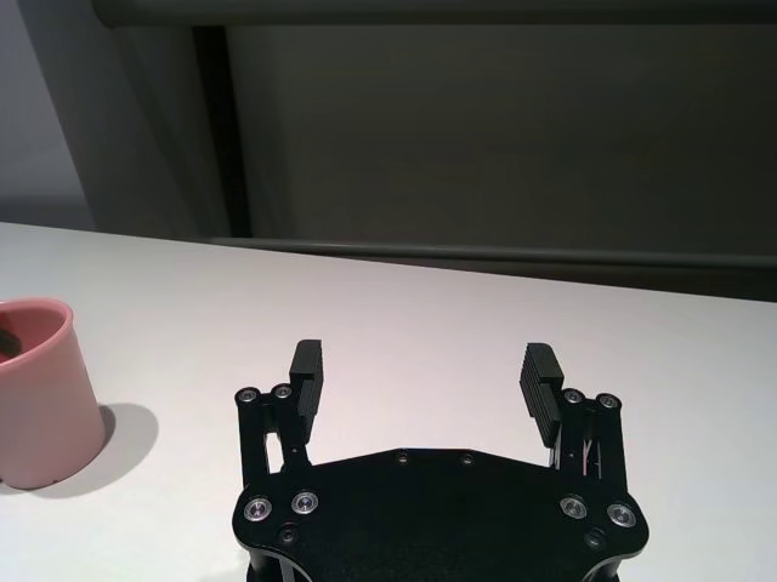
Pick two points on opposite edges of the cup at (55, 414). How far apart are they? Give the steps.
Real span: about 9.7 cm
Edges: (55, 301), (55, 483)
Span in the image = 483 - 301 = 182 px
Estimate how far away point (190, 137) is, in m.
0.847
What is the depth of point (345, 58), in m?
0.811
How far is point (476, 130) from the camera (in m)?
0.848
